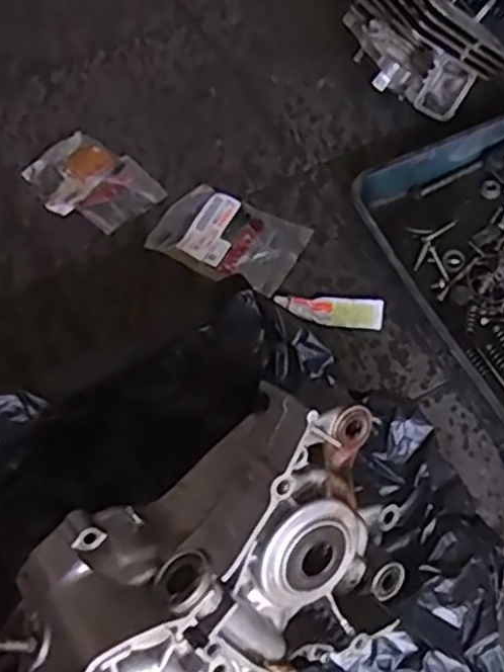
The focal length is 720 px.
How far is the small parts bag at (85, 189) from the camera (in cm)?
79.3
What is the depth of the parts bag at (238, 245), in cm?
77.2
